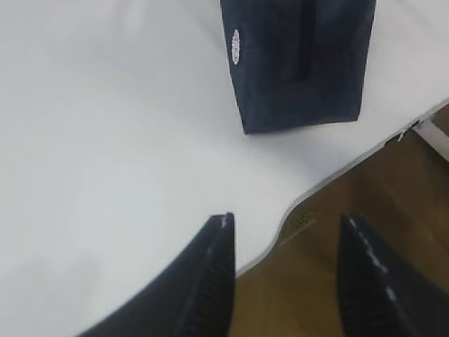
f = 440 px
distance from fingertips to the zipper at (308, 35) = 283 mm
